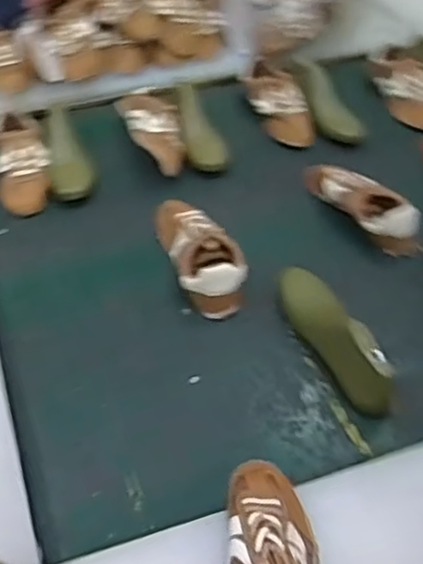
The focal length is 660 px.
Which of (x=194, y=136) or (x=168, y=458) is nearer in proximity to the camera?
(x=168, y=458)

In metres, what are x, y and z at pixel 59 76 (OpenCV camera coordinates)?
(-0.288, -0.388, 1.207)

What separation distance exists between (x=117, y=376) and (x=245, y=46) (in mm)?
820

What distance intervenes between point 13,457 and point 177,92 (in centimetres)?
71.9

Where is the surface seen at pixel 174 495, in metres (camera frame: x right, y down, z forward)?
(-0.044, 0.242, 0.761)

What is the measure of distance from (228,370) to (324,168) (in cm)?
41.7

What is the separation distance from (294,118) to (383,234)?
33.3cm

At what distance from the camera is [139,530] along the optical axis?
71.7cm

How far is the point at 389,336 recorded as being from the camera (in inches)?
39.19

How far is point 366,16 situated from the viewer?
1505 millimetres

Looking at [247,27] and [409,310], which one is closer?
[409,310]

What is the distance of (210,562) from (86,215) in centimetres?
60.5

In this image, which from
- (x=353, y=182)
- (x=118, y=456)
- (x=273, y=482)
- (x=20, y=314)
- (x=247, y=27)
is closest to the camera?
(x=273, y=482)

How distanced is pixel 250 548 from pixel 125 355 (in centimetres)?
33.0

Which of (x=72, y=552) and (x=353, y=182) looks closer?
(x=72, y=552)

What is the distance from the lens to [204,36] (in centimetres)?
141.1

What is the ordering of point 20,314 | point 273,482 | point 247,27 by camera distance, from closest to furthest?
point 273,482 → point 20,314 → point 247,27

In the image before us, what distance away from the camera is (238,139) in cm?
119.4

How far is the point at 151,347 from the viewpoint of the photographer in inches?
35.12

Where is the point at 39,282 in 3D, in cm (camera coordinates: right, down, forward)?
(-25.1, 0.1, 94.3)

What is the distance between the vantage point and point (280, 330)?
0.929m

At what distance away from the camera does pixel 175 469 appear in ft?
2.605

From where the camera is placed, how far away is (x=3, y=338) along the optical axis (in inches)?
33.65
